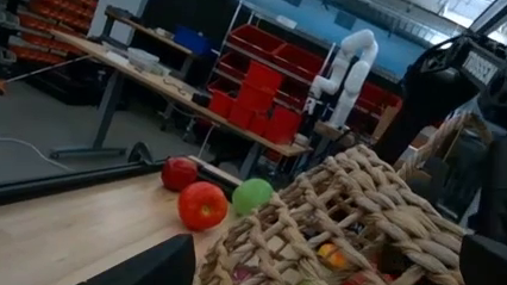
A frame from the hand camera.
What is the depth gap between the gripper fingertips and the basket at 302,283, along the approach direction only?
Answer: 6.5 centimetres.
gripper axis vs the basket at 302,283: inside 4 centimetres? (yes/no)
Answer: No.
